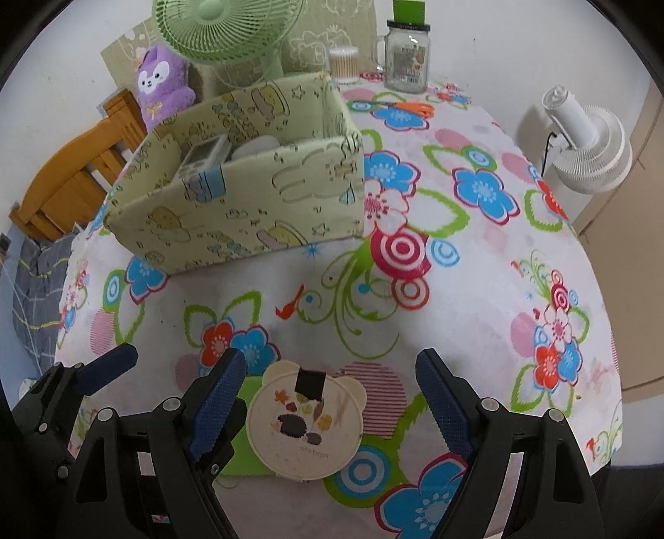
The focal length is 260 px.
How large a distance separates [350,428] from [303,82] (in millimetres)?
300

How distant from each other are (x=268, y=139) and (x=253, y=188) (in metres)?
0.12

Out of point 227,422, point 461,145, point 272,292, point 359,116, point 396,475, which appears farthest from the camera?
point 359,116

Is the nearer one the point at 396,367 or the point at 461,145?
the point at 396,367

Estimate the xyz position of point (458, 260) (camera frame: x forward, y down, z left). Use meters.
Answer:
(0.192, -0.020, -0.106)

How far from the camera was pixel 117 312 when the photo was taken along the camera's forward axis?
0.689 feet

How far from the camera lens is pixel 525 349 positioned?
0.15m

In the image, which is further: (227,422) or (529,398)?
(529,398)

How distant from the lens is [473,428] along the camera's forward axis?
0.199 feet

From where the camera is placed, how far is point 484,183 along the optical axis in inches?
9.08

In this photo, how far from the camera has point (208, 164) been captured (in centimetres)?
19.9

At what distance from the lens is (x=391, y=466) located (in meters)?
0.14

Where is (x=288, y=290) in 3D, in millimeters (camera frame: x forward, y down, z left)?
(198, 5, 32)

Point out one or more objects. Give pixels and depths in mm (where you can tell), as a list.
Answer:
- cotton-swab tub (343, 62)
- white fan (589, 141)
- cream bear-shaped case (304, 418): 142 mm
- green desk fan (232, 29)
- green lid (409, 12)

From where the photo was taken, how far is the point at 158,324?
0.649 feet

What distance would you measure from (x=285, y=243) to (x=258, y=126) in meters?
0.15

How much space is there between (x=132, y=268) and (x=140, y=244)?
106 mm

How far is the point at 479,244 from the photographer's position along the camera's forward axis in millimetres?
198
